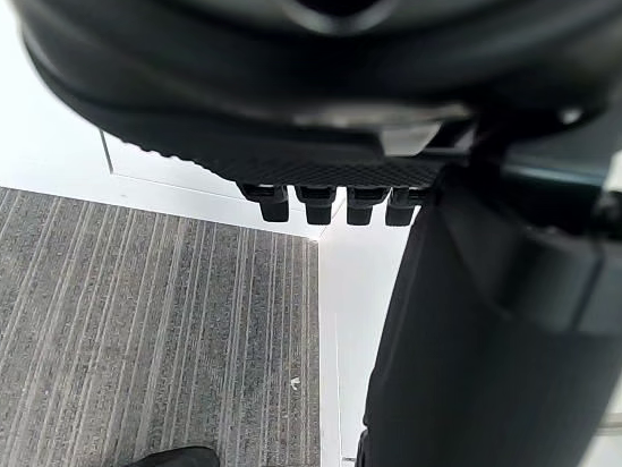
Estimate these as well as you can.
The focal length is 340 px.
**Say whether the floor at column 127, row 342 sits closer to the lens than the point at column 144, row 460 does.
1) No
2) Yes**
1)

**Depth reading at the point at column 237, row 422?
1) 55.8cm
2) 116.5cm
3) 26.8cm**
1)

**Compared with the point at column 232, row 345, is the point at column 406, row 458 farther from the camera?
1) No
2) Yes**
1)

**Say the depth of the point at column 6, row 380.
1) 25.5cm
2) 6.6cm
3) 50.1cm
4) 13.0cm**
3)

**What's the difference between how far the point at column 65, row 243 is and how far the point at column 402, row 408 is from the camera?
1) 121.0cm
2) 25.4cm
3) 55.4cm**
3)

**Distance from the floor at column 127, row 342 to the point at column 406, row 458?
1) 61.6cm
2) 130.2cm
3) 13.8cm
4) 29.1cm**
1)

